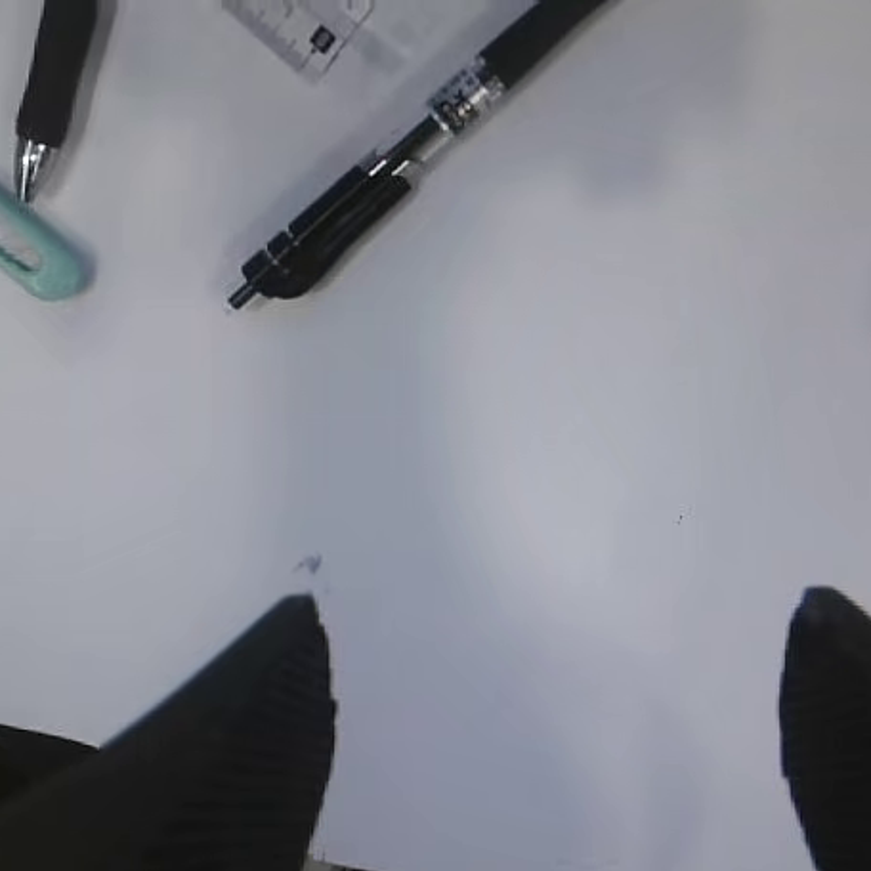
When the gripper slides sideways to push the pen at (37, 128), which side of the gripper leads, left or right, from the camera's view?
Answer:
Left.
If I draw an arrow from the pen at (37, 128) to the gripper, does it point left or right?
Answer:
Right.
